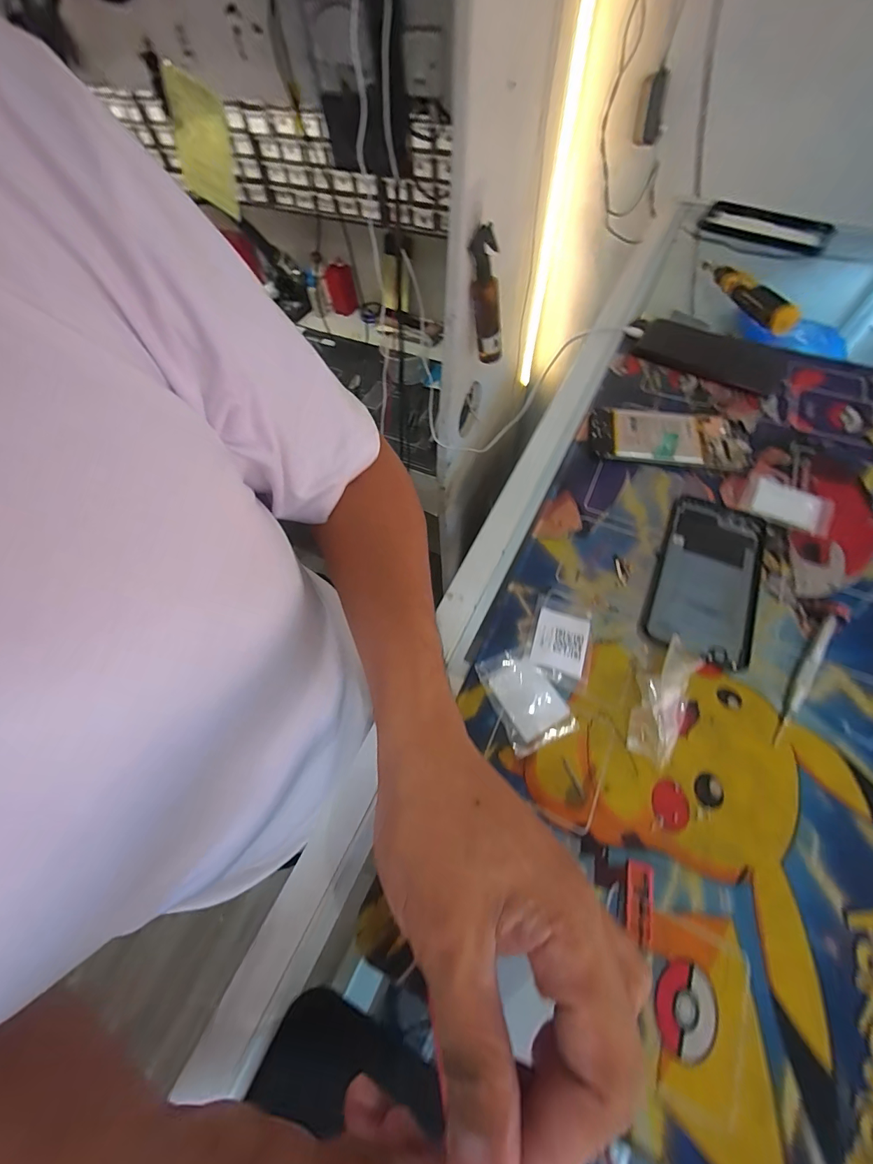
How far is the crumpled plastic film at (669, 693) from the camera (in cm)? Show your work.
Edges: (677, 636), (638, 754)
True span parallel to the image plane ≈ 8.8 cm
Span in the image = √((677 - 638)² + (754 - 636)²) = 124 px
Focal length ≈ 390 px
Distance from the camera = focal length · true span / span in the image = 390 · 8.8 / 124 = 27.7 cm
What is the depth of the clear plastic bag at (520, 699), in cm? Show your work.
Edges: (502, 654), (547, 743)
True span parallel to the image plane ≈ 7.3 cm
Span in the image = √((547 - 502)² + (743 - 654)²) = 100 px
Distance from the camera = focal length · true span / span in the image = 390 · 7.3 / 100 = 28.5 cm
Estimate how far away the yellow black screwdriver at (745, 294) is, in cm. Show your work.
Edges: (702, 265), (795, 328)
True span parallel to the image plane ≈ 14.2 cm
Span in the image = √((795 - 702)² + (328 - 265)²) = 112 px
Distance from the camera = focal length · true span / span in the image = 390 · 14.2 / 112 = 49.4 cm
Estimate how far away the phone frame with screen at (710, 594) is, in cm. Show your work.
Edges: (730, 508), (691, 654)
True span parallel to the image plane ≈ 12.5 cm
Span in the image = √((730 - 691)² + (654 - 508)²) = 151 px
Distance from the camera = focal length · true span / span in the image = 390 · 12.5 / 151 = 32.3 cm
